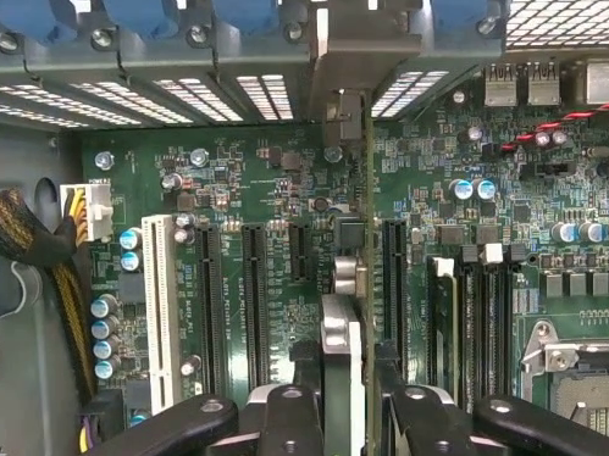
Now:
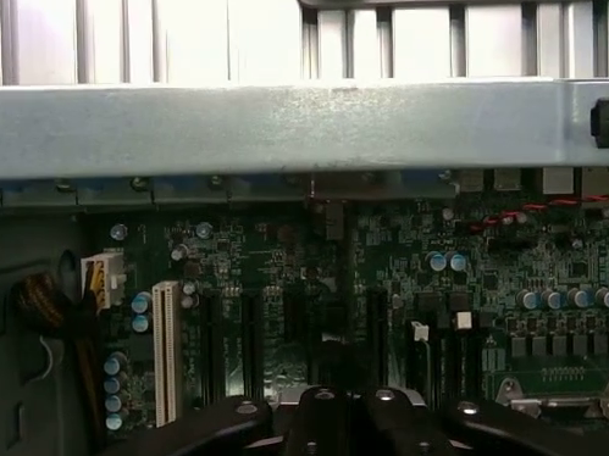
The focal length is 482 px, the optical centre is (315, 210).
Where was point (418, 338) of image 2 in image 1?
[441, 273]
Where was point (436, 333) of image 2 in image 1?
[462, 268]
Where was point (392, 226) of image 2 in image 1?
[411, 150]
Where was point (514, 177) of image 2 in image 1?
[552, 89]
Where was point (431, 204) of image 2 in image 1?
[455, 125]
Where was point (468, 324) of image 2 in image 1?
[498, 258]
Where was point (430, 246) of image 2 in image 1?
[453, 174]
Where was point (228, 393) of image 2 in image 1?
[229, 339]
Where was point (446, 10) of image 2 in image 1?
out of view
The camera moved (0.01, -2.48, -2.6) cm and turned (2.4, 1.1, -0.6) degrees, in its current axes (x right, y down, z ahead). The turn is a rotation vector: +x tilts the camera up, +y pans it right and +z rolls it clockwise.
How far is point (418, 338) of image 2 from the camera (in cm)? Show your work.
In image 1: (441, 273)
Lens distortion: small
Without the rotation = (441, 273) rotated by (-2.4, -1.1, 0.6) degrees = (431, 295)
Disparity in y = 295 − 338 = -43 px
Pixels from centre = 295 − 210 = 85 px
Depth = (focal length × move down − pixels from centre × move ahead) ÷ disparity = (482 × (-2.48) − 85 × (-2.6)) ÷ (-43) = (-1195.36 − (-221)) ÷ (-43) = -974.36 ÷ (-43) = 22.7 cm
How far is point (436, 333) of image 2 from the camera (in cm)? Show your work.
In image 1: (462, 268)
Lens distortion: small
Without the rotation = (462, 268) rotated by (-2.4, -1.1, 0.6) degrees = (452, 290)
Disparity in y = 290 − 333 = -43 px
Pixels from centre = 290 − 210 = 80 px
Depth = (focal length × move down − pixels from centre × move ahead) ÷ disparity = (482 × (-2.48) − 80 × (-2.6)) ÷ (-43) = (-1195.36 − (-208)) ÷ (-43) = -987.36 ÷ (-43) = 23.0 cm
